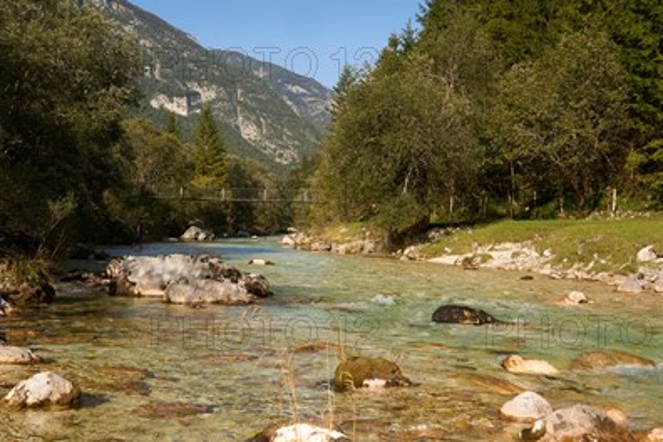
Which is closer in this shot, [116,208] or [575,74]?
[575,74]

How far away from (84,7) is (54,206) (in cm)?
2350

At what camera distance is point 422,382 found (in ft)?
39.8

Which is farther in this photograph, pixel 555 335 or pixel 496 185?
pixel 496 185

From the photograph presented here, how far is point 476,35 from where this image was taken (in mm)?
63381

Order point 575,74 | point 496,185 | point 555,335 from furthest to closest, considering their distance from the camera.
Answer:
point 496,185 > point 575,74 > point 555,335

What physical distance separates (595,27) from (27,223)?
46356 millimetres

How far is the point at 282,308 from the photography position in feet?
71.6

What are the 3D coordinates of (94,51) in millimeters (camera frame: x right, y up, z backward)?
(-13926, 9962, -39444)

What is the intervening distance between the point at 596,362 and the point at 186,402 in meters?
8.66

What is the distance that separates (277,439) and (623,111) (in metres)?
48.0

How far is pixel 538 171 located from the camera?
57.1 metres

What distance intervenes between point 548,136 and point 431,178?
32.3 ft

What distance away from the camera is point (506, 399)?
11096 mm

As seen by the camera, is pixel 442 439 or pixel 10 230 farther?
pixel 10 230

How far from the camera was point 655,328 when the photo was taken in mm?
18795

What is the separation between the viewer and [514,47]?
66.9 m

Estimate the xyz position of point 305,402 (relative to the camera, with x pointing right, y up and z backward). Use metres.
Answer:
(-0.42, -2.91, -10.63)

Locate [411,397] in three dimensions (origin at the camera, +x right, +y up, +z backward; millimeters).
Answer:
(1312, -2924, -11034)

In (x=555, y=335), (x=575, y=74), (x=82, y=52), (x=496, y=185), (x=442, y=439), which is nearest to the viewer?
(x=442, y=439)

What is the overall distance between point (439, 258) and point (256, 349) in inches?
1176

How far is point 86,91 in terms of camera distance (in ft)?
120

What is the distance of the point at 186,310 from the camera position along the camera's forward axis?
21.1 m
